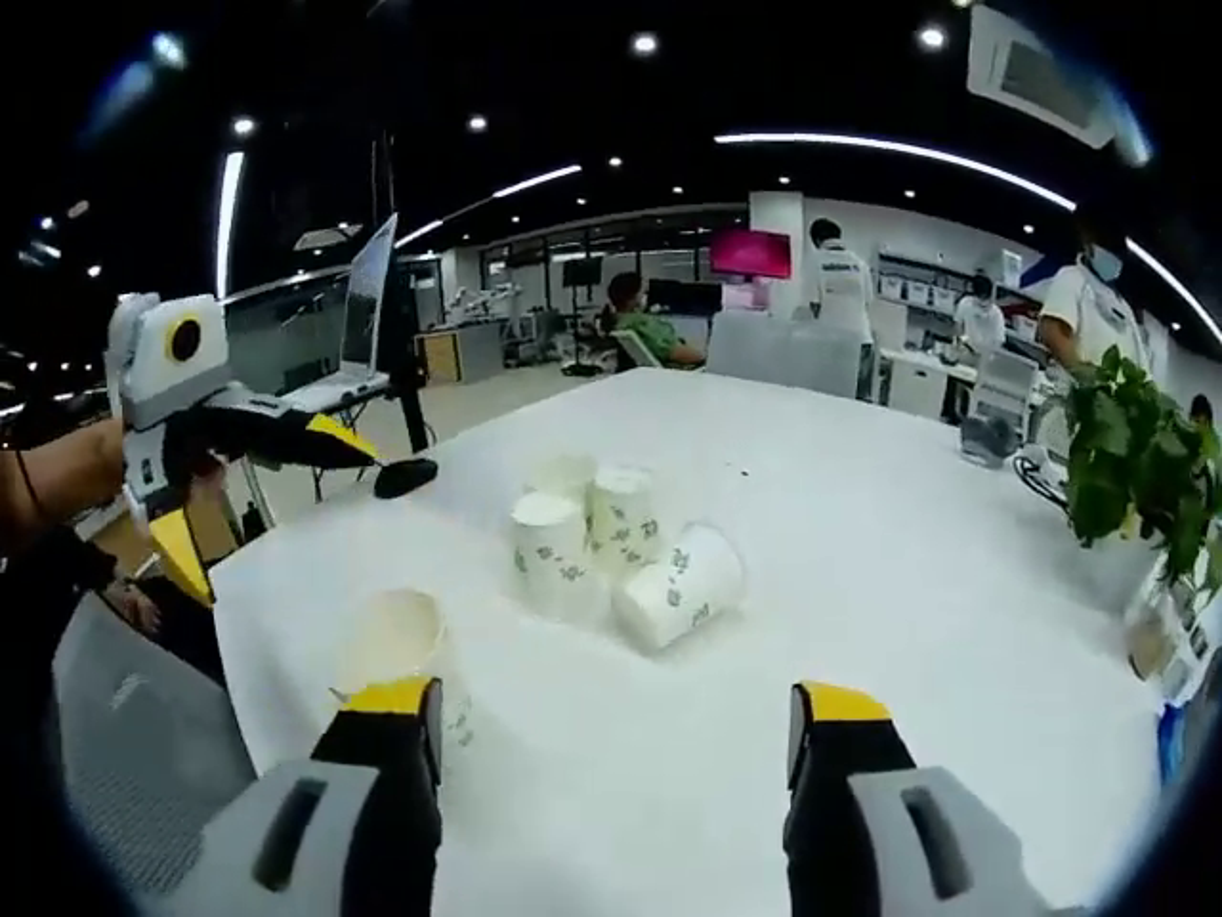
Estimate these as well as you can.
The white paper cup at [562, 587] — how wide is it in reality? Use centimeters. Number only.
5.7
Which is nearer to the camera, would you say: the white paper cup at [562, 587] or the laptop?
white paper cup
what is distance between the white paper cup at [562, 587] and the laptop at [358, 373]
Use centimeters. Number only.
50.7
